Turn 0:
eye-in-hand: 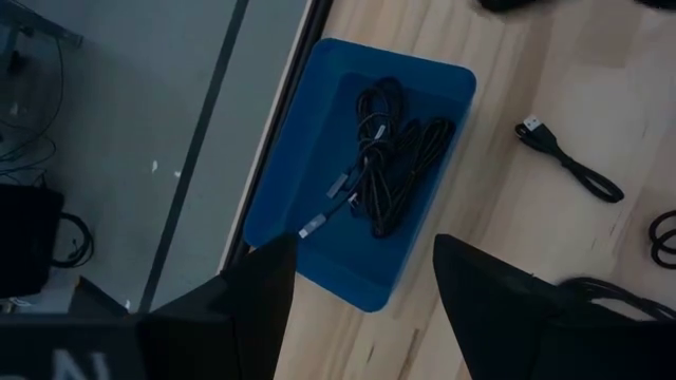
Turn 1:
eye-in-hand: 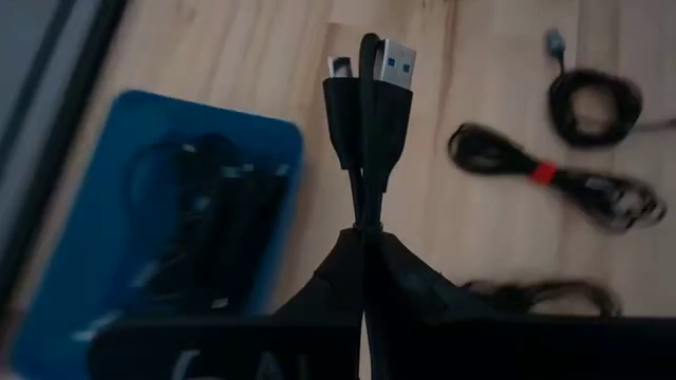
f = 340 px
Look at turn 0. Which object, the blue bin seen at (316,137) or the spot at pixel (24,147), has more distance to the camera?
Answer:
The spot at pixel (24,147)
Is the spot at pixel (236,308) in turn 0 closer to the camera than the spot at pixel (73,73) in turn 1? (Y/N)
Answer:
Y
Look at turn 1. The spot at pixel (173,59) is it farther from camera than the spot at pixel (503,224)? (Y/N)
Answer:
Y
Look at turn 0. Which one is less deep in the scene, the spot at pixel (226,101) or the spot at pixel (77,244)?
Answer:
The spot at pixel (226,101)
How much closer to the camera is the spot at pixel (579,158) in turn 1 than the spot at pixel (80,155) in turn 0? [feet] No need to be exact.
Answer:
6 ft
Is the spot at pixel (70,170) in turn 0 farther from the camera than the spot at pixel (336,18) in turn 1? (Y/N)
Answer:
Y
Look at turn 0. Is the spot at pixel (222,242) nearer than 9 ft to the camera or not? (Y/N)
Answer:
Y
